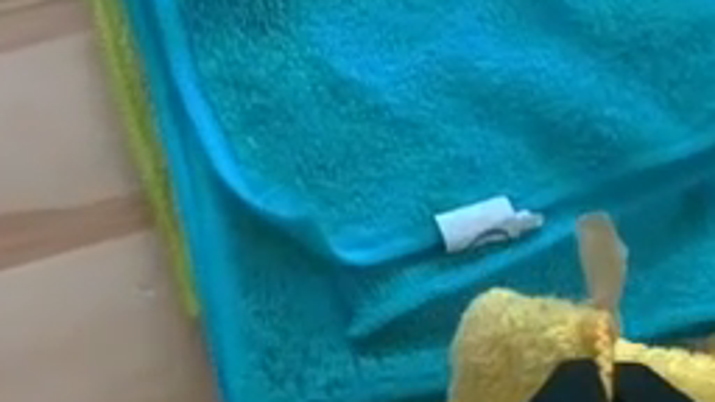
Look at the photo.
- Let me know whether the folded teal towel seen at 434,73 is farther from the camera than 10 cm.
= yes
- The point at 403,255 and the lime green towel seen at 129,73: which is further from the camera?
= lime green towel seen at 129,73
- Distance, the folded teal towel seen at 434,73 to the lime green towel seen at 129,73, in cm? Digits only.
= 8.2
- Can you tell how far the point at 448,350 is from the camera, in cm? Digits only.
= 22.1
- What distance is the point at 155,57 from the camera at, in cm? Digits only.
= 24.6
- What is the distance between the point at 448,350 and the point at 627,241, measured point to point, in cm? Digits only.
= 5.6
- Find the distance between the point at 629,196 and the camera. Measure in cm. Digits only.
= 23.3
